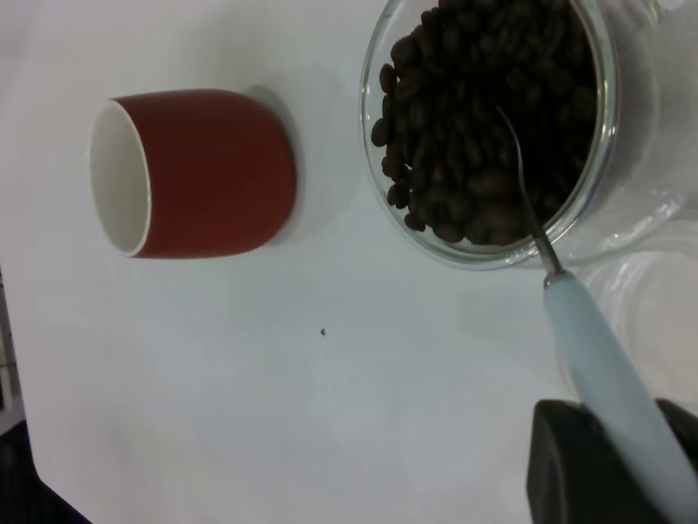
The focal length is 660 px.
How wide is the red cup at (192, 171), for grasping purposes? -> 4.5 inches
